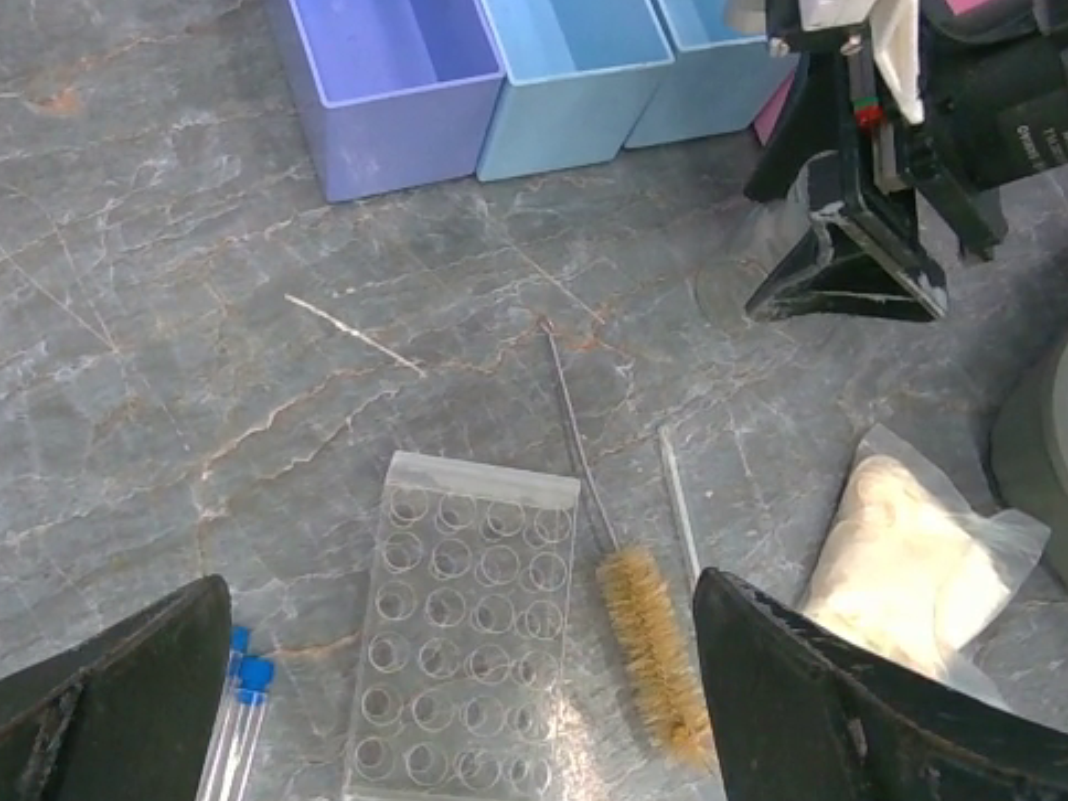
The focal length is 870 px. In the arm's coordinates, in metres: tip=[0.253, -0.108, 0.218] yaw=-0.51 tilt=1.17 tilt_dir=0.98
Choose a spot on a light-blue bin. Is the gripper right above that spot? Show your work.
Light-blue bin: pixel (574, 23)
Going straight down, the gripper lands at: (376, 679)
Gap right in the image: about 0.086 m
Gap up in the image: about 0.311 m
Image right, in the arm's axes = (cos(yaw), sin(yaw)) = (cos(-0.51), sin(-0.51)) = (0.873, -0.488)
Image up, in the arm's axes = (-sin(yaw), cos(yaw)) = (0.488, 0.873)
Move = gap right * image right + gap up * image up = 0.086 * (0.873, -0.488) + 0.311 * (0.488, 0.873) = (0.227, 0.230) m
New position = tip + move = (0.253, -0.108) + (0.227, 0.230) = (0.480, 0.122) m
Length of the move = sqrt(0.227^2 + 0.230^2) = 0.323 m
Lined up (within 0.02 m)? 0.323 >= 0.02, so no
